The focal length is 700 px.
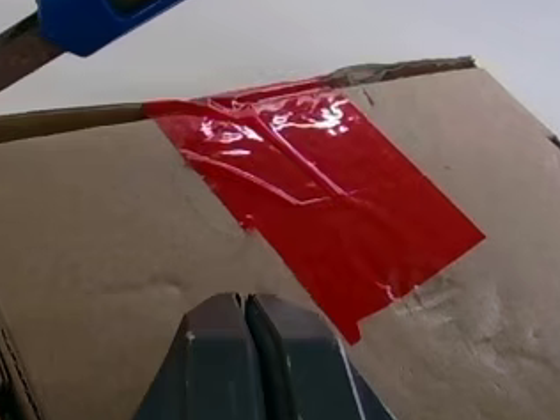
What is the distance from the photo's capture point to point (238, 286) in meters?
0.113

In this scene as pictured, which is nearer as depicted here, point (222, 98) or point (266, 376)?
point (266, 376)

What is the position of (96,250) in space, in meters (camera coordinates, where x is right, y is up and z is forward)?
(-0.029, -0.006, 0.108)

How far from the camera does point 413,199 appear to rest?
14.6 centimetres

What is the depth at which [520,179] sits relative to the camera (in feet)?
0.538

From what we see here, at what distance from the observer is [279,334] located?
0.083 meters

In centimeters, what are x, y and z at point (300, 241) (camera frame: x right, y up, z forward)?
(0.3, -0.6, 12.6)

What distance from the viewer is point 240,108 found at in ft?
0.483

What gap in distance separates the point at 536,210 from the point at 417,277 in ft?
0.140

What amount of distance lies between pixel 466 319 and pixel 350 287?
22 mm

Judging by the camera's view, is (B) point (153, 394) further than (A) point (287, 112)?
No

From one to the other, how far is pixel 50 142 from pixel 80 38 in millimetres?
20

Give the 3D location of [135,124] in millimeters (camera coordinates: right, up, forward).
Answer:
(-27, 16, 132)

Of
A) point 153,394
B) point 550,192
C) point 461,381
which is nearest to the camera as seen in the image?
point 153,394

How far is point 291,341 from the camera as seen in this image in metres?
0.079

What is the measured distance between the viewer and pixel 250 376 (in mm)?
73

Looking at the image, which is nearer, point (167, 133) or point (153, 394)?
point (153, 394)

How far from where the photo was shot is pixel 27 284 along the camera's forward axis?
99mm

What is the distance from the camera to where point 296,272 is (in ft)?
0.396

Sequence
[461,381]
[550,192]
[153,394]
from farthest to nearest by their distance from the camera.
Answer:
1. [550,192]
2. [461,381]
3. [153,394]

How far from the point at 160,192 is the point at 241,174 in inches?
0.71

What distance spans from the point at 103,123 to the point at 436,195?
69 millimetres
